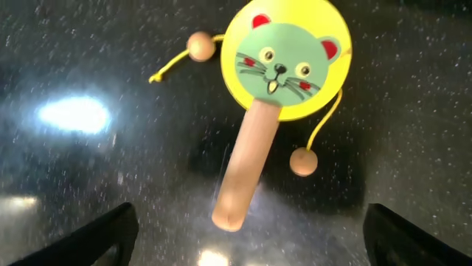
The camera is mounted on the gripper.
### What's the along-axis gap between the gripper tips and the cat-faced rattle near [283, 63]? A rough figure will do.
Approx. 0.02 metres.

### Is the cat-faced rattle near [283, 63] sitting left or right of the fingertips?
The cat-faced rattle near [283, 63]? right.

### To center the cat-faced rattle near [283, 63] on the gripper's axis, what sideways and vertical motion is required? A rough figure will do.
The gripper should go 0.02 metres to the right and 0.05 metres up.

